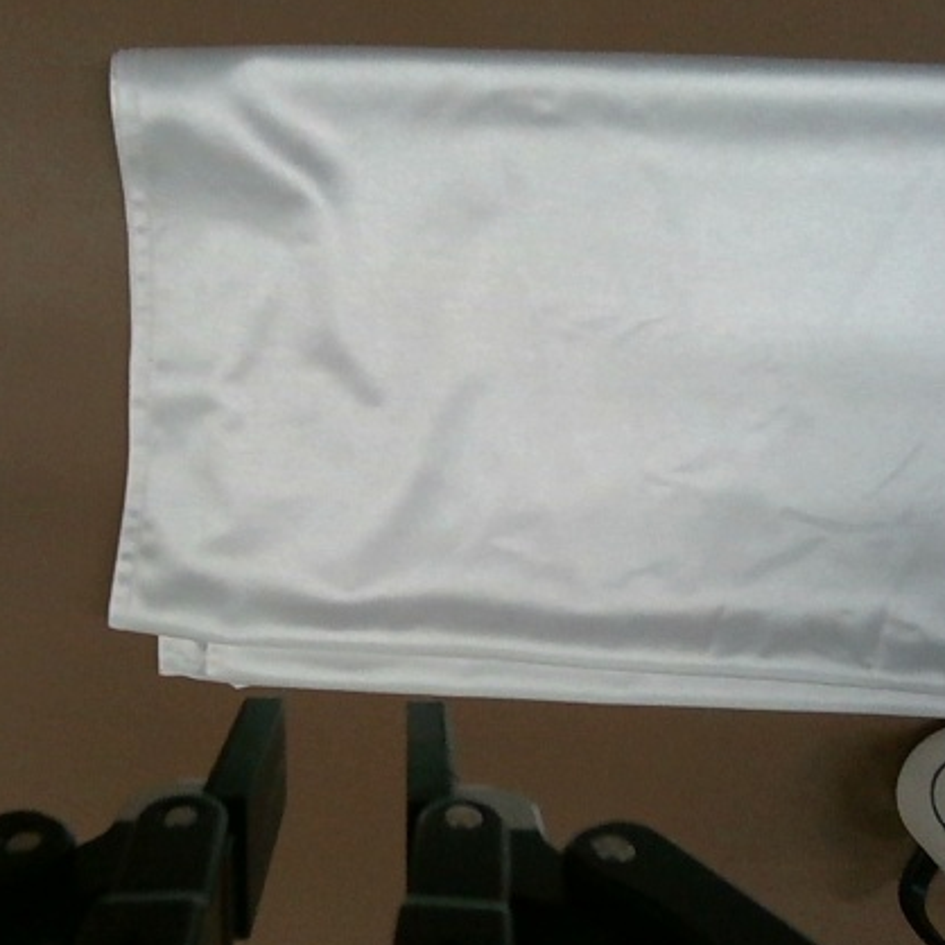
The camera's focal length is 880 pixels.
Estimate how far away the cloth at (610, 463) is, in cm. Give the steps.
Actual span ≈ 35.1 cm
Edge pixels: (603, 700), (623, 56)
Span in pixels = √((623 − 603)² + (700 − 56)²) = 644 px
Depth = focal length × actual span / span in pixels = 880 × 35.1 / 644 = 48.0 cm
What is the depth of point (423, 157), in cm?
46.1
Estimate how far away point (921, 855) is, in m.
0.506
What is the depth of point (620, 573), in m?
0.494
